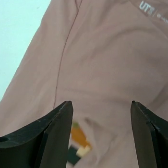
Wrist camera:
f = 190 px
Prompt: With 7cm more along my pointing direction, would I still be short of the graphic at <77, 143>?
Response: Nope

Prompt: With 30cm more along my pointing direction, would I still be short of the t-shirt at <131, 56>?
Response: Nope

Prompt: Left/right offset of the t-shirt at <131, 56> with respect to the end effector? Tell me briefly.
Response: Should be 4.4cm to the right.

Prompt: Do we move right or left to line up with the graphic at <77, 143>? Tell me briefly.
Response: That's left.

